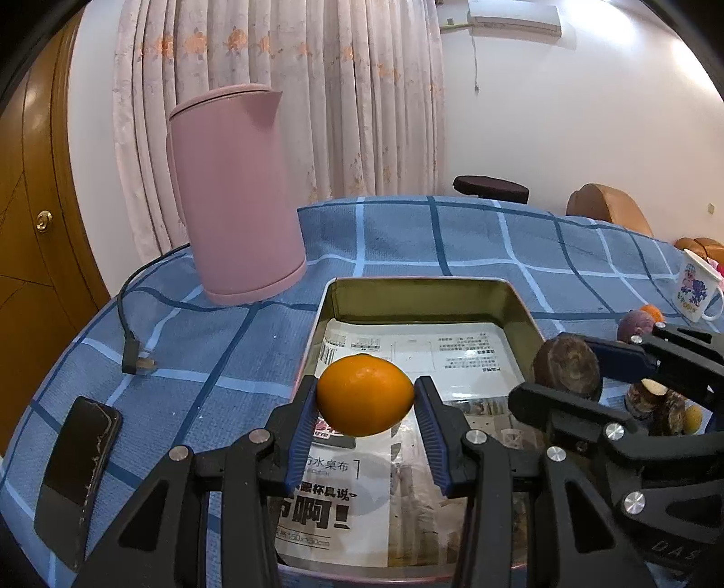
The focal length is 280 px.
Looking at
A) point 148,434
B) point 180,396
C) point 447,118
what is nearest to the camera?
point 148,434

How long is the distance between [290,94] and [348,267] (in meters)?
1.02

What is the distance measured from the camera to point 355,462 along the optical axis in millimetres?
139

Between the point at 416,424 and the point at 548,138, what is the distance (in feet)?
8.74

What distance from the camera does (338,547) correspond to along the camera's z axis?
9.8 cm

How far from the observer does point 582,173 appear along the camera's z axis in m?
1.64

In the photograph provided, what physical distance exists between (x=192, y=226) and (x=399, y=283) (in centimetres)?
21.8

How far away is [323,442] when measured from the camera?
0.15 metres

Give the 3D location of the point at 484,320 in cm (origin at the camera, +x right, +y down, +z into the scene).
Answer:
(10.6, 0.8, 23.1)

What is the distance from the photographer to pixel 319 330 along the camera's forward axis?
0.615 feet

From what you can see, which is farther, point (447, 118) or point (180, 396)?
point (447, 118)

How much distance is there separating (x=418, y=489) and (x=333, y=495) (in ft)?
0.15

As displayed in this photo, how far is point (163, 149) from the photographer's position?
535 mm

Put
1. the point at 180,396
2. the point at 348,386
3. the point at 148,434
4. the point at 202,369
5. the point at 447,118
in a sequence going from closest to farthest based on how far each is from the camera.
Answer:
the point at 348,386 → the point at 148,434 → the point at 180,396 → the point at 202,369 → the point at 447,118

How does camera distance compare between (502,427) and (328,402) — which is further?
(502,427)

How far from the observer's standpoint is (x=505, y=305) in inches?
8.22

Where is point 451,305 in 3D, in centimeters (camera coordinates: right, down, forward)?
(7.2, -0.6, 22.6)

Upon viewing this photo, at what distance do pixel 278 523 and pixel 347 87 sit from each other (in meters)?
1.46

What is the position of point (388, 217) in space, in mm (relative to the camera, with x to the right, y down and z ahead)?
(32, -129, 365)

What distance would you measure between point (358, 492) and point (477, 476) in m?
0.09

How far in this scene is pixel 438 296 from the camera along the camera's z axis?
0.22m

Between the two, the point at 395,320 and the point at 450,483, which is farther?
the point at 395,320

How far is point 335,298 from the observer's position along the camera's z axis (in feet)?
0.73
